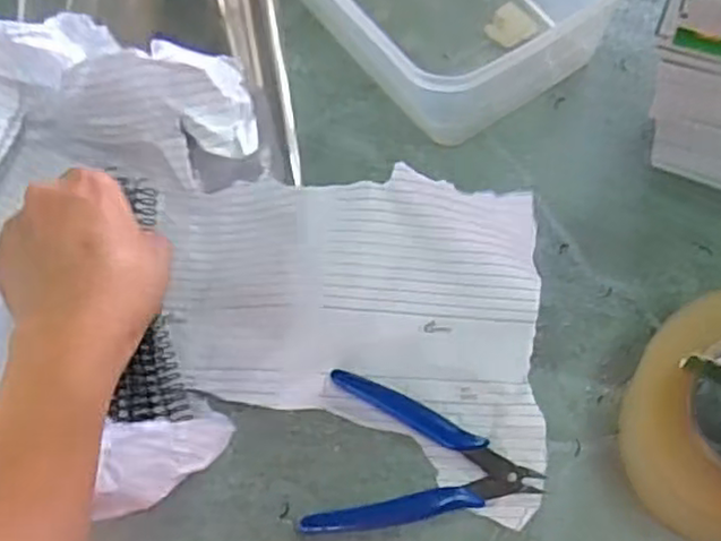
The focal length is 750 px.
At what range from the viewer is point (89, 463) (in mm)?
330

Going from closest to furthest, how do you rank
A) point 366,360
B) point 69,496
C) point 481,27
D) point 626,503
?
point 69,496
point 626,503
point 366,360
point 481,27

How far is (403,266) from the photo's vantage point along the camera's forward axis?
0.425 meters

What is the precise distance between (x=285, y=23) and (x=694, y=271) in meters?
0.320

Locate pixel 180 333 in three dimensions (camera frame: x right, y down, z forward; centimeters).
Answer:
(-9.7, 3.8, 44.6)

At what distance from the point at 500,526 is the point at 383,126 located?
0.887ft

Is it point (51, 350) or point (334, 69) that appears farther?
point (334, 69)

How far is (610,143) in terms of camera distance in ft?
1.561

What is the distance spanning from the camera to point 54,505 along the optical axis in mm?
315

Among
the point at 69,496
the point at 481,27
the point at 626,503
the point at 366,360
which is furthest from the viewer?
the point at 481,27

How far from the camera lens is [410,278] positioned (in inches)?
16.72

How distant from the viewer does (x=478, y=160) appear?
48.6 centimetres

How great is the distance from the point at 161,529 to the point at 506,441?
180 millimetres

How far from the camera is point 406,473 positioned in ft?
1.274

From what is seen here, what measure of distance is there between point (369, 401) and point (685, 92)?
23.6 cm

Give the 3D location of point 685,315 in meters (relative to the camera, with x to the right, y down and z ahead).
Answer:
(0.163, 0.021, 0.357)

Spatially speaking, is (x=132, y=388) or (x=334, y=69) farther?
(x=334, y=69)

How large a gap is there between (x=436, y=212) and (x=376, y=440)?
0.425 ft

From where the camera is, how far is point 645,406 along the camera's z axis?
1.160 feet

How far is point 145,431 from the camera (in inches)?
14.26

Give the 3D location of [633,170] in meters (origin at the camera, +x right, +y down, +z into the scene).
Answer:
(0.171, -0.063, 0.464)

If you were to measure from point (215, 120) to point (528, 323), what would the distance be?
21.6cm

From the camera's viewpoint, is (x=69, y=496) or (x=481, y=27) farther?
(x=481, y=27)
